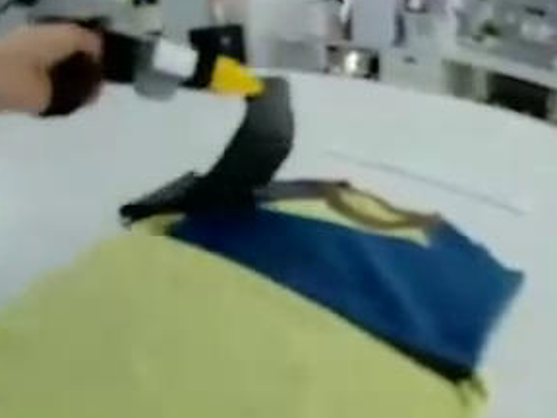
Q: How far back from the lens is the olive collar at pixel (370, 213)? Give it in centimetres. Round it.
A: Approximately 42 centimetres.
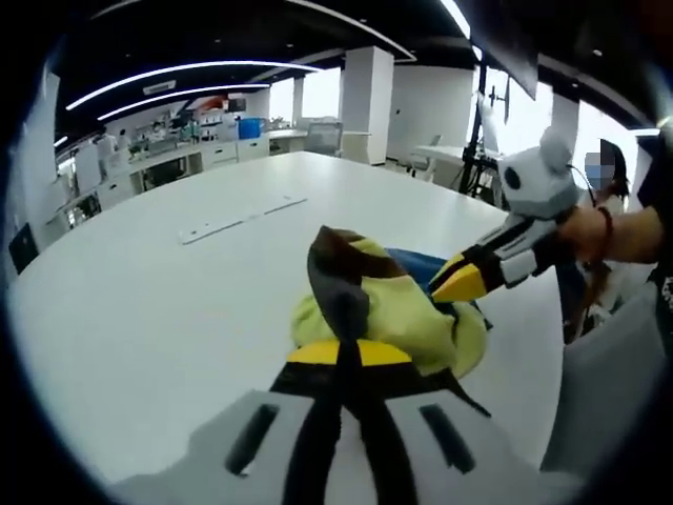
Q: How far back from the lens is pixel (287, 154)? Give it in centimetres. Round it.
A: Approximately 105 centimetres.
